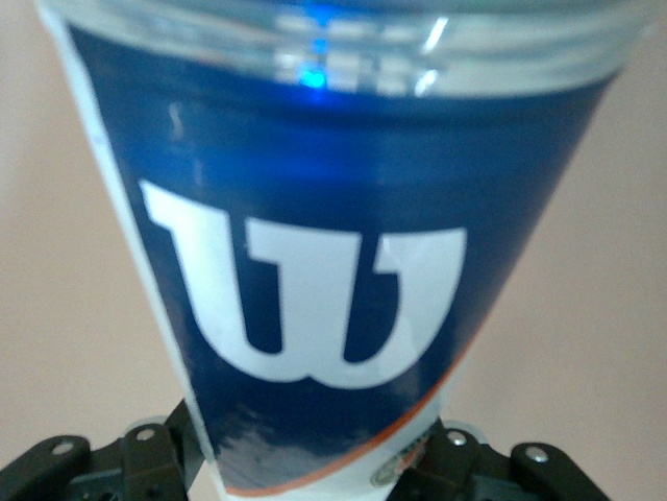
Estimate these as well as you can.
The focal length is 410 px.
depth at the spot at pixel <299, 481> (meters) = 0.076
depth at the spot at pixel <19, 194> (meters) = 0.303
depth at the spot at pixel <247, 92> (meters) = 0.112
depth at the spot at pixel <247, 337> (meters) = 0.080
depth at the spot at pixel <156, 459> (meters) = 0.097
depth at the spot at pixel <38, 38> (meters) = 0.284
